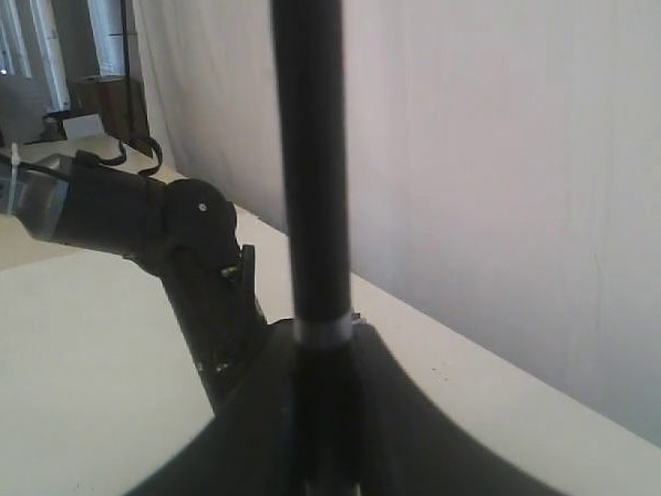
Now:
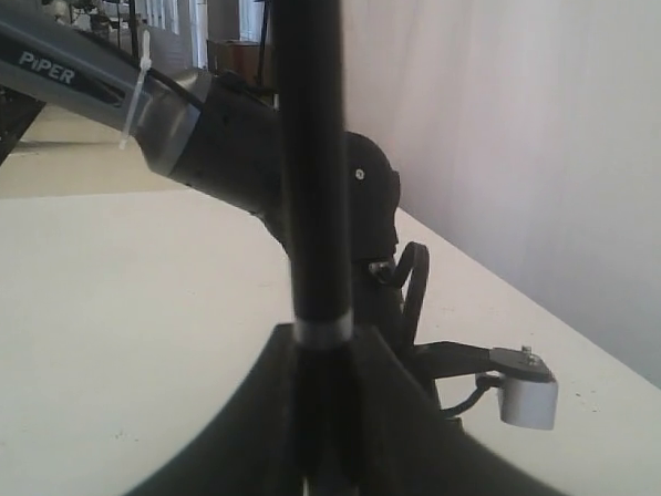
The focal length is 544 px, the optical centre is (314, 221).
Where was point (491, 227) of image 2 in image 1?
[362, 238]
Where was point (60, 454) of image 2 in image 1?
out of view
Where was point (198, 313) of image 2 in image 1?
[120, 368]
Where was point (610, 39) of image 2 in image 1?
[421, 83]
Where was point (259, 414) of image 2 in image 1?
on the gripper
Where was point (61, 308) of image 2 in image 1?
out of view
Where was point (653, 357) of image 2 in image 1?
[490, 325]
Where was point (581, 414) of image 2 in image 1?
[436, 383]
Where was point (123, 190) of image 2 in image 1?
[15, 260]
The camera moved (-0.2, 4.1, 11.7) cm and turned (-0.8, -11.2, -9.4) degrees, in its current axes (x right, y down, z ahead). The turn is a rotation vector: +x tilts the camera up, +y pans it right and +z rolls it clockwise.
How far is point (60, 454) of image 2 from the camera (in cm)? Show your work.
Match in image 1: out of view, so can't triangulate
Depth by eye ≈ 39.0 cm
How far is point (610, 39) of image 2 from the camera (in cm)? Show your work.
Match in image 1: (421, 83)
Lens distortion: small
With the camera's turn undone = (421, 83) rotated by (0.8, 11.2, 9.4) degrees = (561, 95)
Disparity in y = 95 - 39 = 56 px
Pixels from centre = 95 - 221 = -126 px
Depth = (focal length × move down - pixels from centre × move ahead) / disparity = (544 × 4.1 - (-126) × 11.7) / 56 = (2230.4 - (-1474.2)) / 56 = 3704.6 / 56 = 66.2 cm
